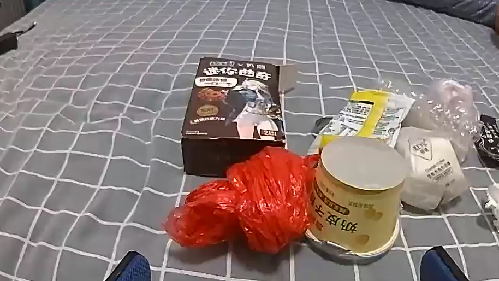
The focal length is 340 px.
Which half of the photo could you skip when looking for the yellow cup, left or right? Left.
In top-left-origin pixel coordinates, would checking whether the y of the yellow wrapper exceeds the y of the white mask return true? No.
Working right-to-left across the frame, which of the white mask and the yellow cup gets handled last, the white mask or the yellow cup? The yellow cup.
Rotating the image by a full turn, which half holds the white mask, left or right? Right.
